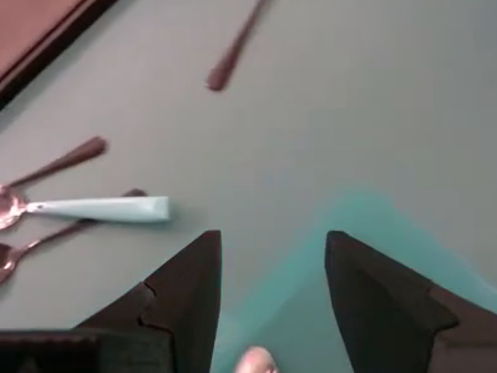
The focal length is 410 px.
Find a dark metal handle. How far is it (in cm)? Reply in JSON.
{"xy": [91, 149], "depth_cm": 34.5}
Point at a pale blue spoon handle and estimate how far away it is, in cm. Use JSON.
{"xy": [127, 210], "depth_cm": 30.4}
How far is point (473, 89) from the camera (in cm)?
28.7
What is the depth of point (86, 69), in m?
0.378
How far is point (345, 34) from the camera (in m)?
0.328
